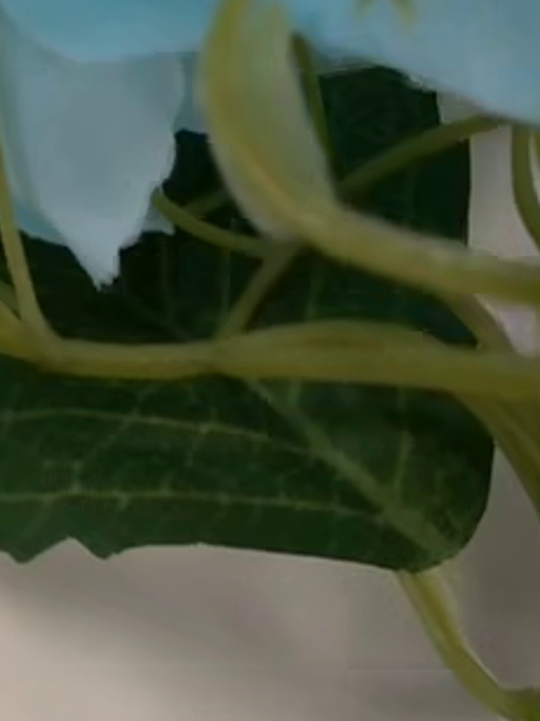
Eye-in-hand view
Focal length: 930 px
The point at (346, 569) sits 12 cm from the camera.
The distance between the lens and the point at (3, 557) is 13 cm.
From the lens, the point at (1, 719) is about 13 cm away.
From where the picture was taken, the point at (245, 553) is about 12 cm away.
